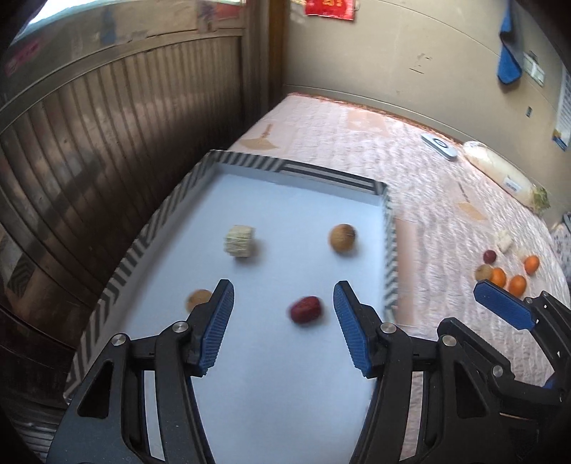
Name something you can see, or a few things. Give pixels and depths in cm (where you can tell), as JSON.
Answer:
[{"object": "tray", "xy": [200, 186], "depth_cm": 25.0}, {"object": "red date", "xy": [304, 309], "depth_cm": 15.6}, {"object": "brown round fruit", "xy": [342, 238], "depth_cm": 19.2}, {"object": "bagged white vegetable", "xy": [499, 175]}]

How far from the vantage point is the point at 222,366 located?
0.460 feet

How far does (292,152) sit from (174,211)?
0.654 ft

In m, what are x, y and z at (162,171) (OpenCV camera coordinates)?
(-0.213, -0.110, 0.339)

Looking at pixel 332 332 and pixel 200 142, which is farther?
pixel 200 142

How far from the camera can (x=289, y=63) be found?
1.984 ft

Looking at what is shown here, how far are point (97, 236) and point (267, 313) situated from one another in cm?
25.7

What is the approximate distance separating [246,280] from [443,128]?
0.86 metres

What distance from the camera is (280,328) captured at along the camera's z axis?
0.534 ft

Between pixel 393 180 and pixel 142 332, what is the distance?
36.2 centimetres

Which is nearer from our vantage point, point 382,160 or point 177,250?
point 177,250

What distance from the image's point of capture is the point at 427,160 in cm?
35.2

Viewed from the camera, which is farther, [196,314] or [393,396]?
[196,314]

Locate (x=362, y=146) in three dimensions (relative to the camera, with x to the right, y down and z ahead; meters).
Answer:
(0.143, -0.155, 0.354)

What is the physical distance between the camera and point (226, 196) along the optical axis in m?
0.25

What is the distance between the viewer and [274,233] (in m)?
0.22

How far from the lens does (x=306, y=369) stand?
0.467 ft

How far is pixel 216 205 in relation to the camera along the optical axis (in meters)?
0.24
